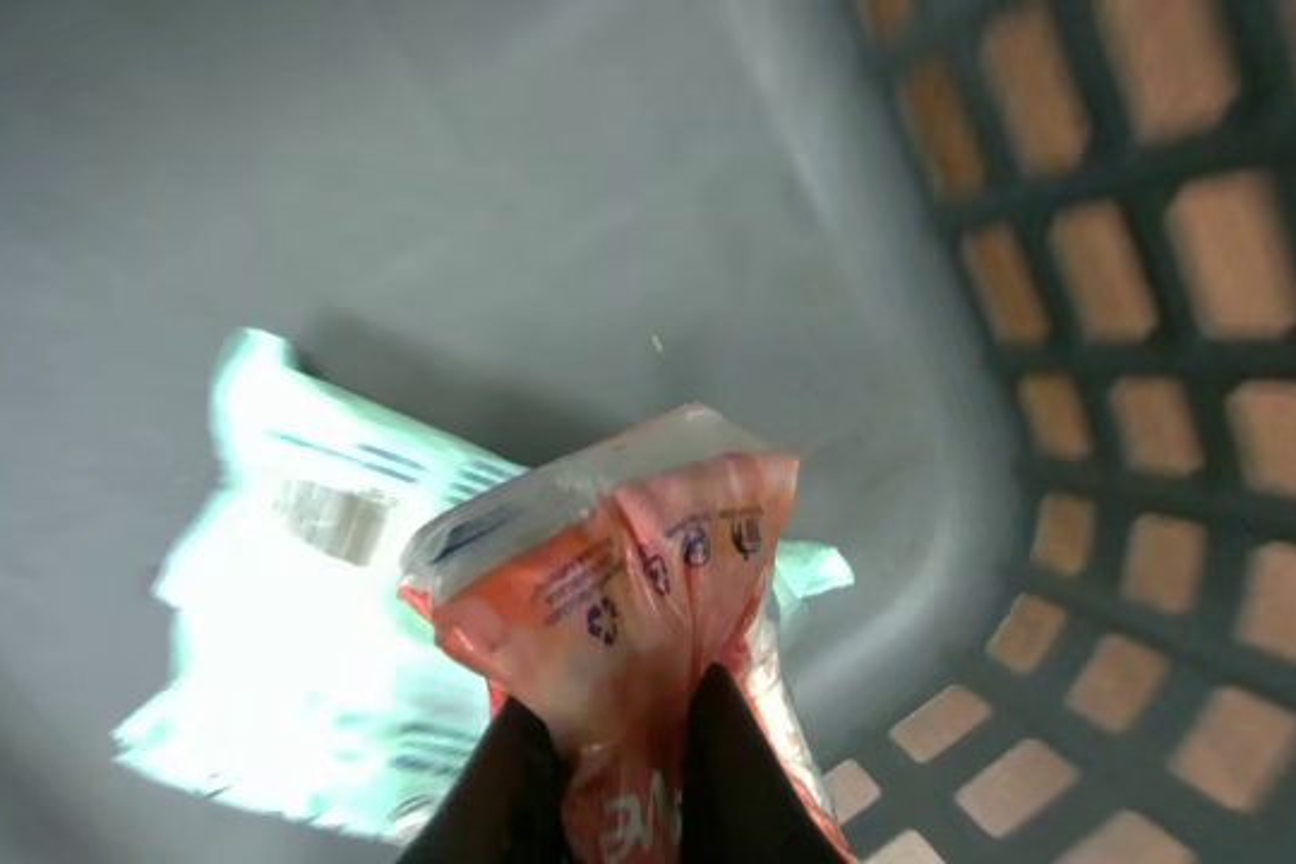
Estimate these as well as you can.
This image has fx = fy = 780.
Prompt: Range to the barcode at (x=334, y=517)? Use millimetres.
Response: 159

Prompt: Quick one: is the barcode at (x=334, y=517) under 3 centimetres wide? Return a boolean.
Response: true

